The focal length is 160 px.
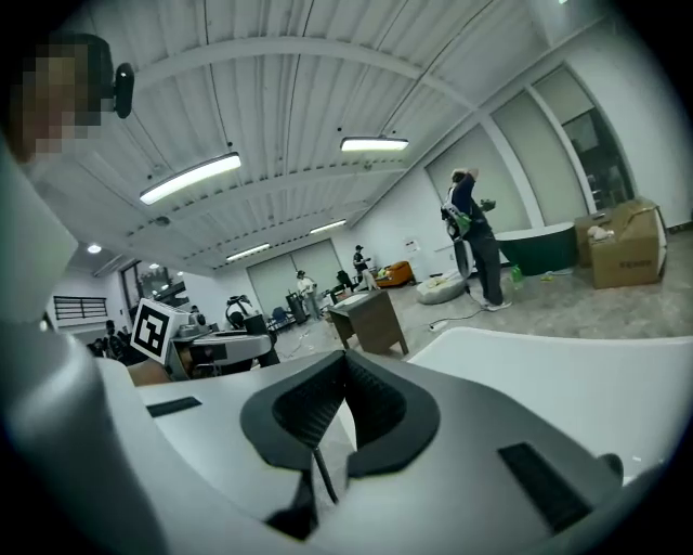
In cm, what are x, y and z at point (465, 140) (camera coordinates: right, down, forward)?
(206.6, -238.1, 209.0)

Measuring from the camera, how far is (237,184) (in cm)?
196.2

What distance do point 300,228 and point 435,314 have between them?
13.220 feet

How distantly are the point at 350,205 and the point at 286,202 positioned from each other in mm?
2055

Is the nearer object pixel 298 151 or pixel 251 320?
pixel 251 320

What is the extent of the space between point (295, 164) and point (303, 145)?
0.368 m

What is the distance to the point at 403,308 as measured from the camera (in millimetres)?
2883

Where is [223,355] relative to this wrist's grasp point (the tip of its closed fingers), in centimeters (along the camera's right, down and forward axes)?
(-14.8, 4.8, 5.4)

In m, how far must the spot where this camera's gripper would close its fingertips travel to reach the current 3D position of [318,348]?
2.809

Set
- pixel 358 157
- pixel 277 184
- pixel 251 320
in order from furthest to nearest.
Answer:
1. pixel 358 157
2. pixel 277 184
3. pixel 251 320

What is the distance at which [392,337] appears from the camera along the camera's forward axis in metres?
1.529

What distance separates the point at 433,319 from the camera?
202.7cm

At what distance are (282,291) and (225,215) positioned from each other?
2.804 meters

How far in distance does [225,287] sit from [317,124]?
15.829 ft

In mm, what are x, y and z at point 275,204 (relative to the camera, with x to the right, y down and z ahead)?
(-1493, -1385, 3001)

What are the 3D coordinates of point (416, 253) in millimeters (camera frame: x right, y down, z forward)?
(1698, -511, 4001)

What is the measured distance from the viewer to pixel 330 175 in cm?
256.1

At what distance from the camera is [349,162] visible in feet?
8.665

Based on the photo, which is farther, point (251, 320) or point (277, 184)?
point (277, 184)

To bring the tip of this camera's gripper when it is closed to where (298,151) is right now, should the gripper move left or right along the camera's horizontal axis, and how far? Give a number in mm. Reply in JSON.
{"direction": "left", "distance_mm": 708}

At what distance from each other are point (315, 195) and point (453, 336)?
357.5 cm

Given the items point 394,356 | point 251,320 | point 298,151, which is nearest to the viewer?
point 251,320

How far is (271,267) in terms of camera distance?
470.8 cm

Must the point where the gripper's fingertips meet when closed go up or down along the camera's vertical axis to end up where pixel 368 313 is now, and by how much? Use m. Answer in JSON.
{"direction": "down", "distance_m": 0.320}

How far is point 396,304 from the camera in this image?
3.267m

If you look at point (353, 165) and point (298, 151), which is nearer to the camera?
point (298, 151)

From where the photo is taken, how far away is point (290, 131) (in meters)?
1.544
